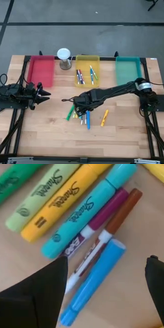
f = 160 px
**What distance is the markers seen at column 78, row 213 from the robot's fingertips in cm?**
My estimate: 6.6 cm.

